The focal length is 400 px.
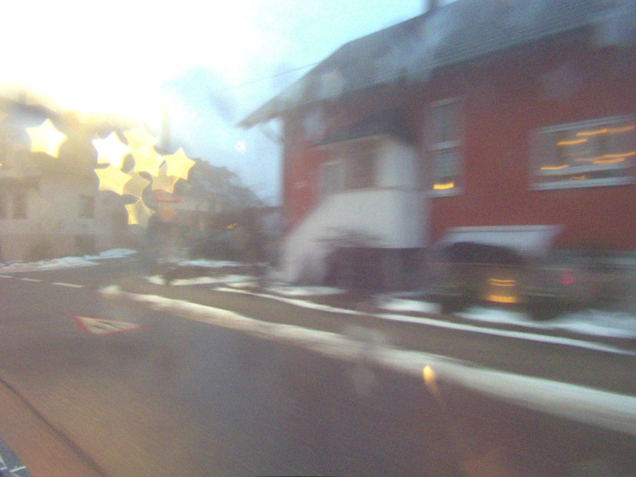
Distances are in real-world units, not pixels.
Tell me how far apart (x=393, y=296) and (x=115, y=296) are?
690 centimetres

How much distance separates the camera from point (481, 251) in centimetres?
890

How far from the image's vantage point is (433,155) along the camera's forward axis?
9.84 meters

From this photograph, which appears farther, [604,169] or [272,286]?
[272,286]

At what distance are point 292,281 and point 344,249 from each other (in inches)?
102

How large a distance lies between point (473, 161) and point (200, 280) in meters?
8.14

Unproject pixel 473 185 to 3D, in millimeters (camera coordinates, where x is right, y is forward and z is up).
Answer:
(3513, 9134, 1161)

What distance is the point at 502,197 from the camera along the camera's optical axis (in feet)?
28.8

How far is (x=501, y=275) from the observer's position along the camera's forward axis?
8.87 meters

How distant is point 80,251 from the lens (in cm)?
2356

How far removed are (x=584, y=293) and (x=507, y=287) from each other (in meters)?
2.36

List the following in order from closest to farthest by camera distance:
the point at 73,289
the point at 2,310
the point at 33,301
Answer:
the point at 2,310 → the point at 33,301 → the point at 73,289

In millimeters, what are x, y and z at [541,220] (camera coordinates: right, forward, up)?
(4546, 8312, 370)

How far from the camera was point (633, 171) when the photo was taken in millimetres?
7457

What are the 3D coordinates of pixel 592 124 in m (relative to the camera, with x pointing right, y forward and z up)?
(5.32, 7.94, 2.15)

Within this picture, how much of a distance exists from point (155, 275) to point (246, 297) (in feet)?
16.2

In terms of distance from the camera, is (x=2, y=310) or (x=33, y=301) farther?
(x=33, y=301)

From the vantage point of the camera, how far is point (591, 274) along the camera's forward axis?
6.59 meters

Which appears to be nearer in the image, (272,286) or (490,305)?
(490,305)

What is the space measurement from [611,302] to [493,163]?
3.72 metres

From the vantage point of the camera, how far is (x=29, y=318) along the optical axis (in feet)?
25.3

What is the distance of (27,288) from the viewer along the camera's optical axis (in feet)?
39.3

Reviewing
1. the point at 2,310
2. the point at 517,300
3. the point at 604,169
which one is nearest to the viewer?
the point at 517,300
